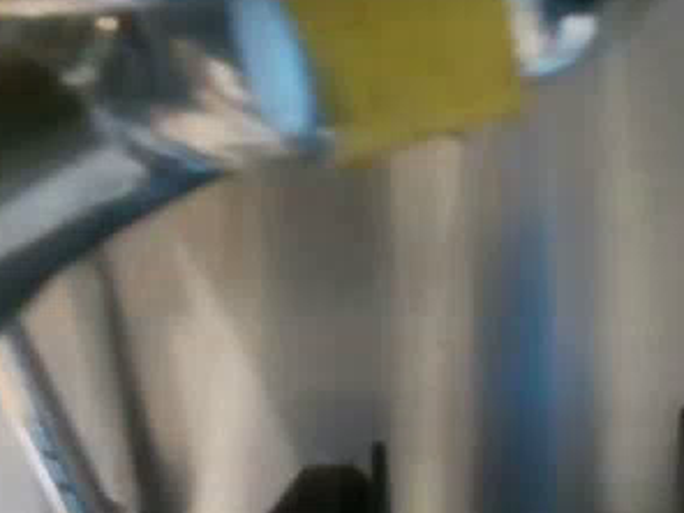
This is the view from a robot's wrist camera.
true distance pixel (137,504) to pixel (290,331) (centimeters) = 4.6
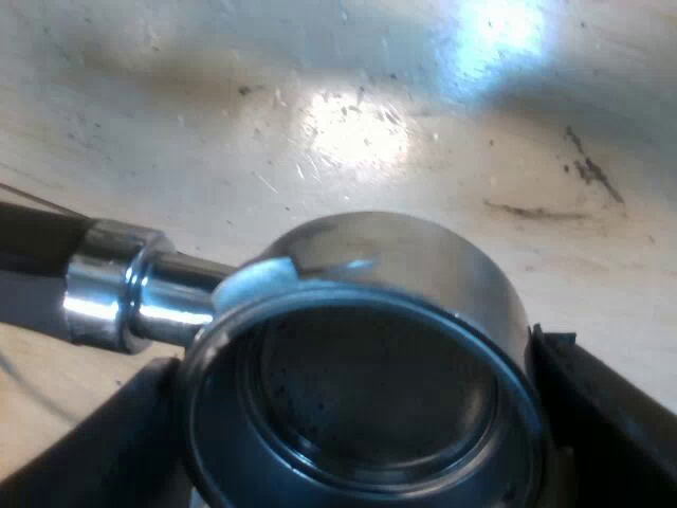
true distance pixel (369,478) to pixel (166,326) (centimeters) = 4.9
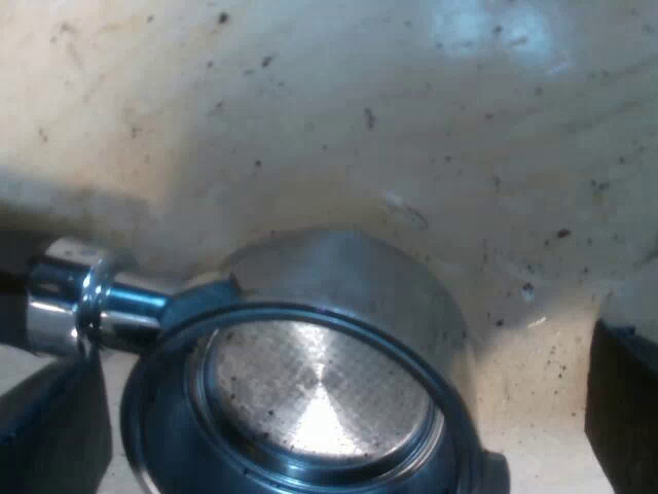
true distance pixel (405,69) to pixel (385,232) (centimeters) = 3.1
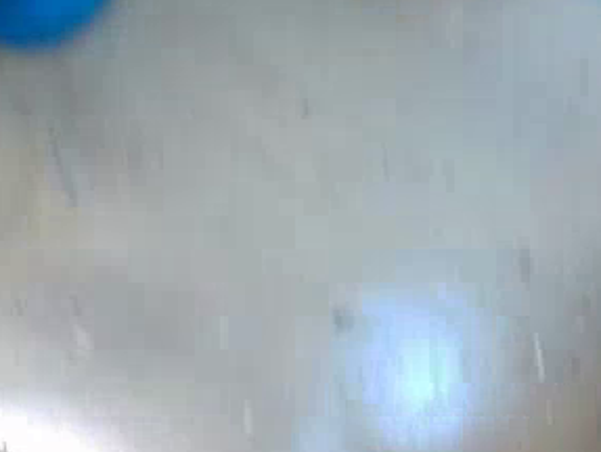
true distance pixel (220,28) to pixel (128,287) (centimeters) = 7.7
